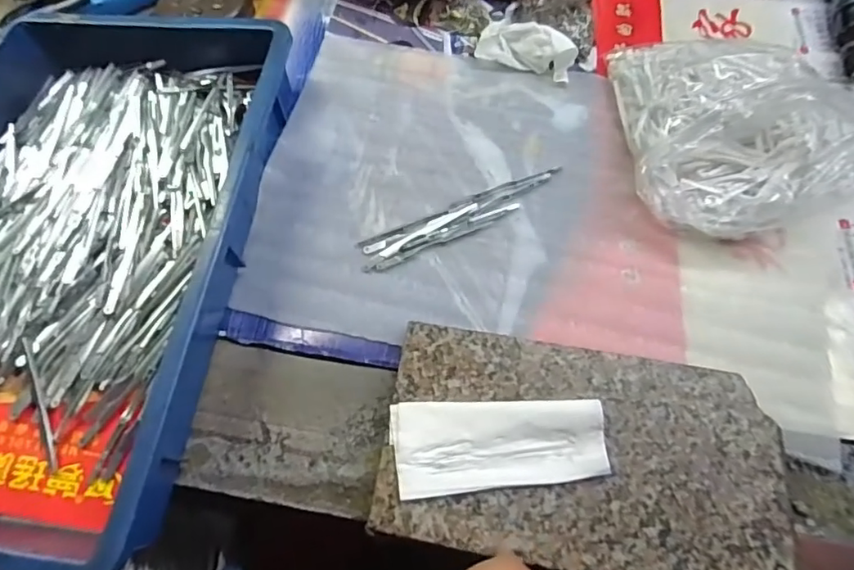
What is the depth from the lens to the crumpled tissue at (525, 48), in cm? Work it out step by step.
Edge pixels: (481, 33), (575, 61)
Actual span across the view ≈ 9.5 cm
Apparent span = sqrt((575 - 481)^2 + (61 - 33)^2) = 98 px
Focal length ≈ 530 px
Distance from the camera = focal length * actual span / apparent span = 530 * 9.5 / 98 = 51.4 cm
